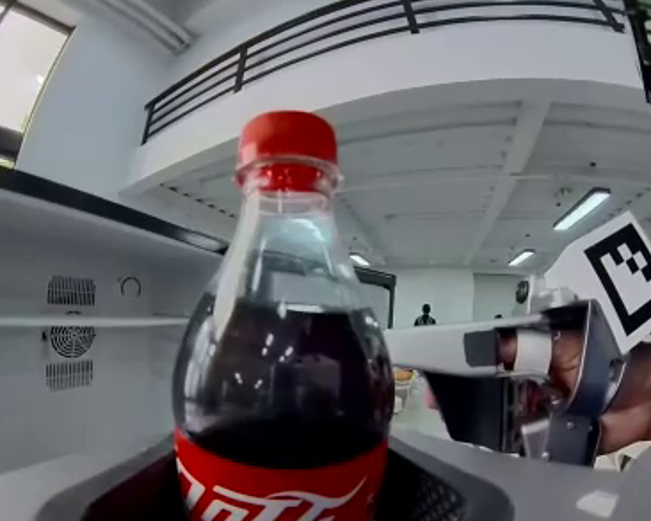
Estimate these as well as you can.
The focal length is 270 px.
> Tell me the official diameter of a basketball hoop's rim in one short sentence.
A basketball hoop's rim is 18 inches (about 46 cm) in diameter.
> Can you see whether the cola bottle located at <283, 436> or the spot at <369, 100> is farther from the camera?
spot at <369, 100>
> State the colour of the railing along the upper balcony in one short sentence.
The railing is black.
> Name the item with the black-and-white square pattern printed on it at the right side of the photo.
A fiducial marker tag
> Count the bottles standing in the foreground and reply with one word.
One
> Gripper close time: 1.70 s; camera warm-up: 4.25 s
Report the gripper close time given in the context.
1.70 s
